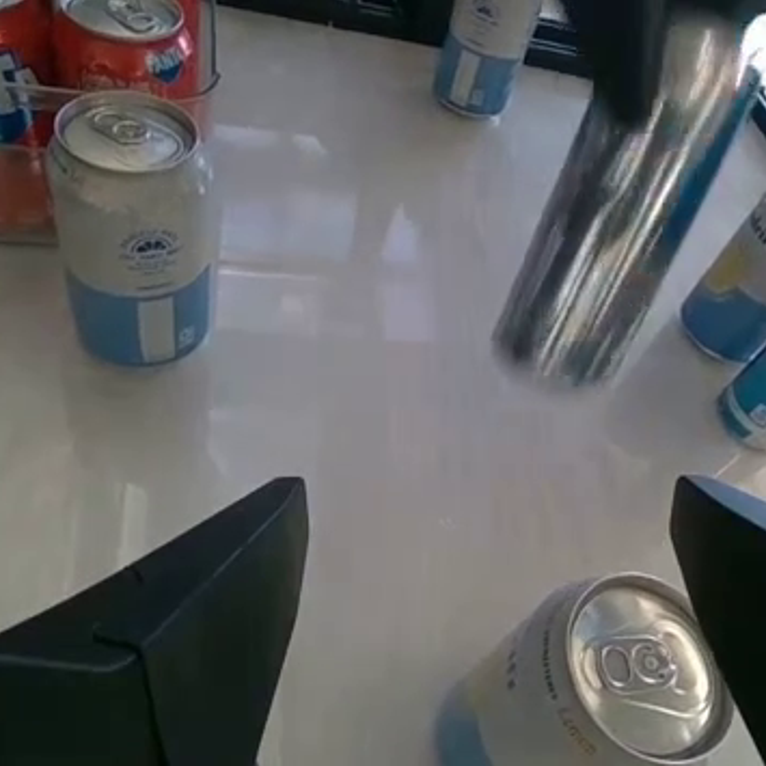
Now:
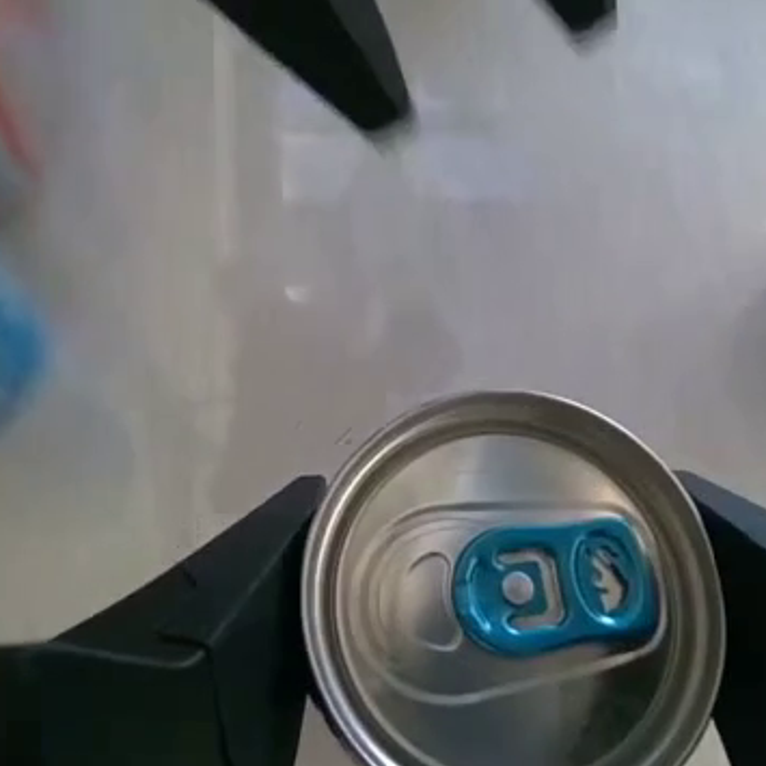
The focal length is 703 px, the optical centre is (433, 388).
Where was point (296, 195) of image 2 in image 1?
[353, 258]
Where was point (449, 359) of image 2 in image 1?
[451, 360]
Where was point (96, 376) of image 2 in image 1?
[233, 344]
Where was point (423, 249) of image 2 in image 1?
[433, 297]
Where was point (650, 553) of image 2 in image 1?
moved
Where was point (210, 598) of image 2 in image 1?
on the gripper
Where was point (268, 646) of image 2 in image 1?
on the gripper
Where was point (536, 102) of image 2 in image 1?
[500, 224]
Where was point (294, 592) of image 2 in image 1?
on the gripper
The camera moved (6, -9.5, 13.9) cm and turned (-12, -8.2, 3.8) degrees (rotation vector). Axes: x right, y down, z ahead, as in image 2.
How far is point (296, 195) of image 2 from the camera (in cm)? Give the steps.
Same point in image 1: (353, 258)
Lens distortion: small
Corrected for the turn = (353, 258) rotated by (12, 8.2, -3.8) degrees = (438, 101)
Disparity in x = 438 - 296 = 142 px
Pixels from centre = 438 - 433 = 5 px
Depth = (focal length * move right - pixels from centre * move ahead) / disparity = (703 * 6 - 5 * 13.9) / 142 = (4218 - 69.5) / 142 = 4148.5 / 142 = 29.2 cm
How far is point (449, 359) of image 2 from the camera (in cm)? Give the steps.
Same point in image 1: (451, 360)
Lens distortion: small
Corrected for the turn = (451, 360) rotated by (12, 8.2, -3.8) degrees = (548, 203)
Disparity in y = 203 - 359 = -156 px
Pixels from centre = 203 - 388 = -185 px
Depth = (focal length * move down - pixels from centre * move ahead) / disparity = (703 * (-9.5) - (-185) * 13.9) / (-156) = (-6678.5 - (-2571.5)) / (-156) = -4107 / (-156) = 26.3 cm
